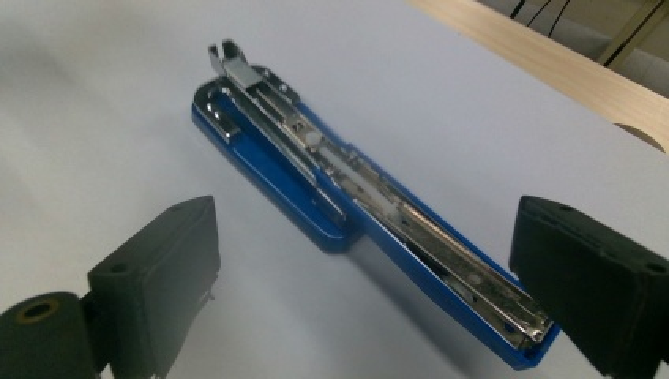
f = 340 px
the opened blue metal stapler at 363,220 depth estimate ... 0.152 m
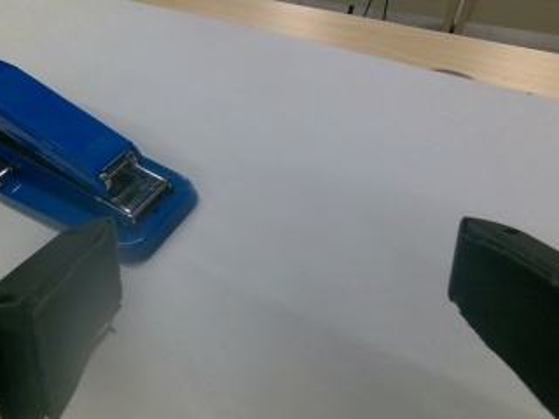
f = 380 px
the point at 294,184 depth estimate ... 0.190 m
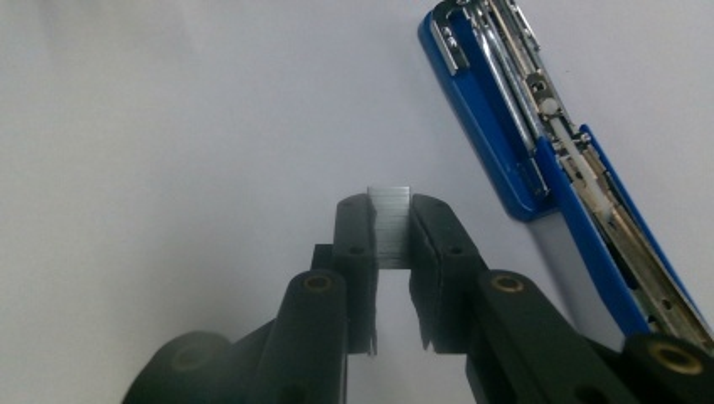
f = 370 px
the metal magazine exposed at 539,127 depth estimate ... 0.171 m
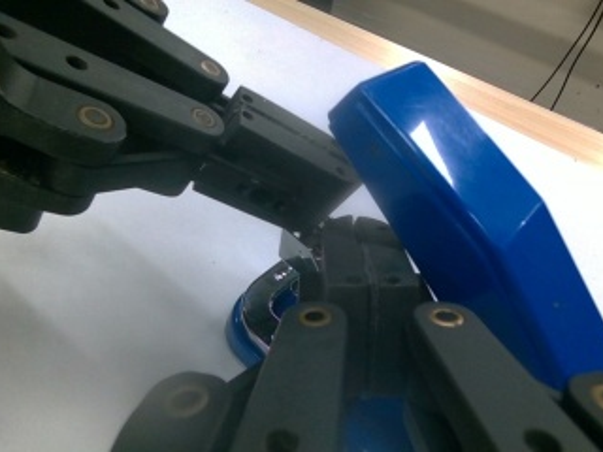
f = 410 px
the raised lid at 466,226 depth estimate ... 0.076 m
